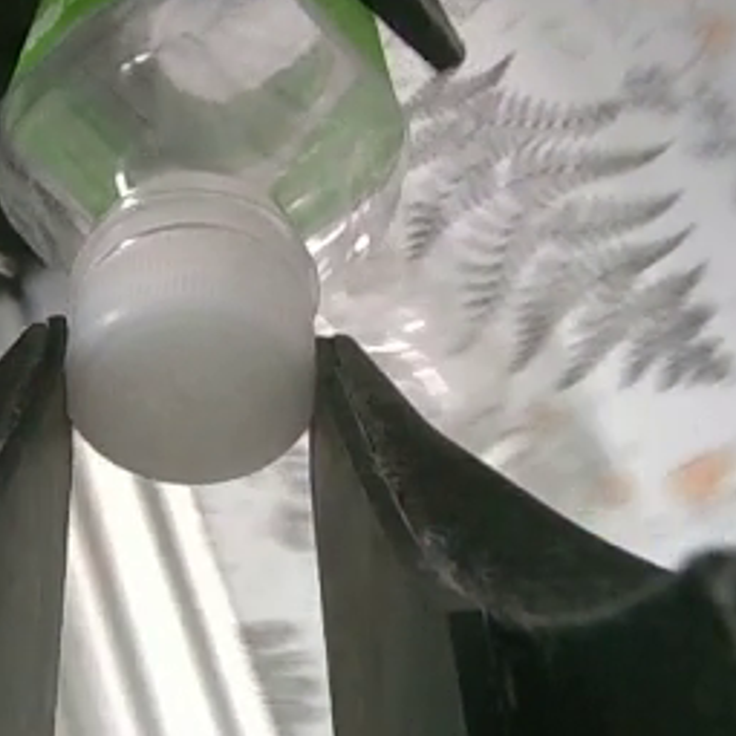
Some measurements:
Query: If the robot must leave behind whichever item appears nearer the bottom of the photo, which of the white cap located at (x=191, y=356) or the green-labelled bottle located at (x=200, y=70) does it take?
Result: the green-labelled bottle
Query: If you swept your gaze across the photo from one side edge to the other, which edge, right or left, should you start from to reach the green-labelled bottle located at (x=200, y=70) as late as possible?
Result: right
